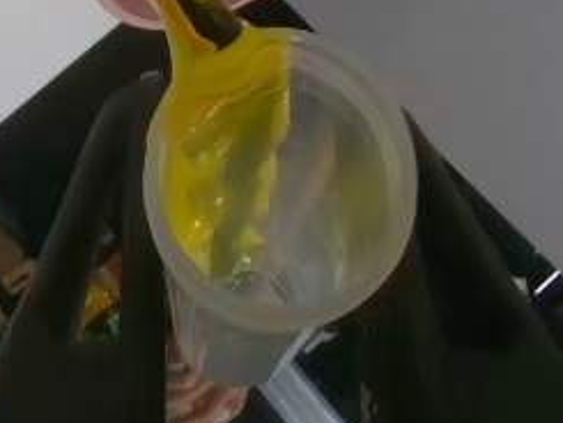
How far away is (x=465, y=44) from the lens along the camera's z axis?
532 millimetres

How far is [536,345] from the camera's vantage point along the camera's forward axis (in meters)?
0.08

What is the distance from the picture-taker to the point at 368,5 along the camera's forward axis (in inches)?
23.51

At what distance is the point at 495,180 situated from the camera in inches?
25.34

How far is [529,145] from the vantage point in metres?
0.56

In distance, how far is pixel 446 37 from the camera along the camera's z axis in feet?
1.79
